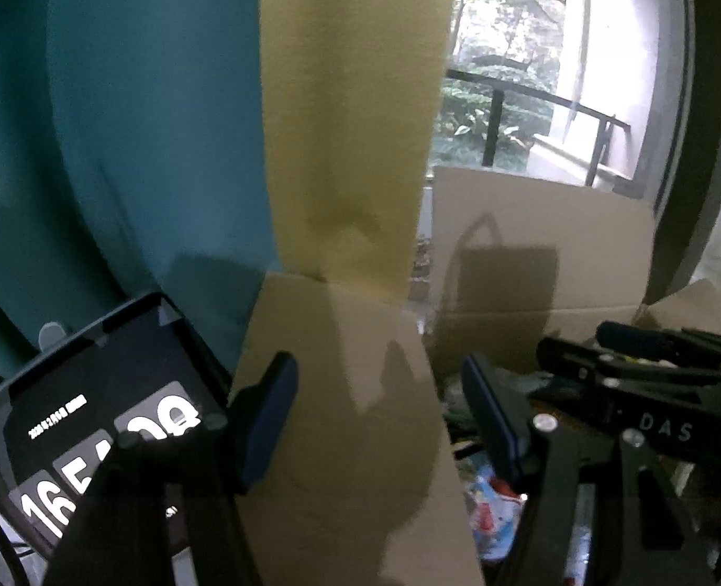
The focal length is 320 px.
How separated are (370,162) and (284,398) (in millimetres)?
104

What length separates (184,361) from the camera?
18.5cm

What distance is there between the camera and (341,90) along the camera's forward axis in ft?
0.352

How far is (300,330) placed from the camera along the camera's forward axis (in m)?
0.151

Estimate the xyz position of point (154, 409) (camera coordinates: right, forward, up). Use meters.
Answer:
(-0.135, 0.169, -0.076)

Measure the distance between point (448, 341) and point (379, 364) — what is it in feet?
0.345

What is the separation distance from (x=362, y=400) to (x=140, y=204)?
13.8cm

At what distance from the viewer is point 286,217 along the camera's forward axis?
15.7 cm

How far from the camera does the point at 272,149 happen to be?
0.412ft

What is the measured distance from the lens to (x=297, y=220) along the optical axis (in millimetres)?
159

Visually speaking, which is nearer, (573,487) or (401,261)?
(573,487)

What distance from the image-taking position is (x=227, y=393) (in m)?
0.205

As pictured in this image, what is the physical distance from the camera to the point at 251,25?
7.9 cm

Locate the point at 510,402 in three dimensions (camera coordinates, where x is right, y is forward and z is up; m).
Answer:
(0.043, 0.082, -0.032)

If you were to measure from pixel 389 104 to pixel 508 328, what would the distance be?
0.648ft

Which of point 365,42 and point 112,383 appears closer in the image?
point 365,42
